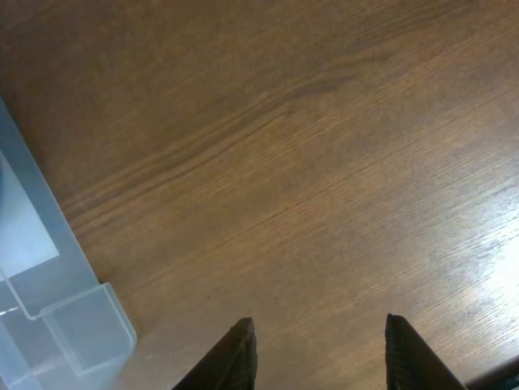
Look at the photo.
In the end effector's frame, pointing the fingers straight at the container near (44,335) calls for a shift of 25.9cm to the left and 19.1cm down.
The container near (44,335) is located 37.5cm from the end effector's fingertips.
